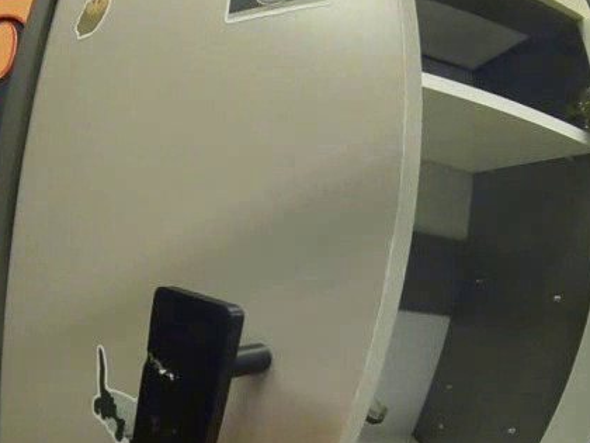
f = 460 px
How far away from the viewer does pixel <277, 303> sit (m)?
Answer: about 0.132 m
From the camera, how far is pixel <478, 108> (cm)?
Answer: about 37.2 cm
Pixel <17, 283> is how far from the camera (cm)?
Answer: about 23.5 cm
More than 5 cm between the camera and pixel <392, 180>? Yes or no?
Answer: yes
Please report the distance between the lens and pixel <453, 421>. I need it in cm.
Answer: about 51.8 cm
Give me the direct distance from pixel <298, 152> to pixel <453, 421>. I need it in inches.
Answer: about 21.1 in
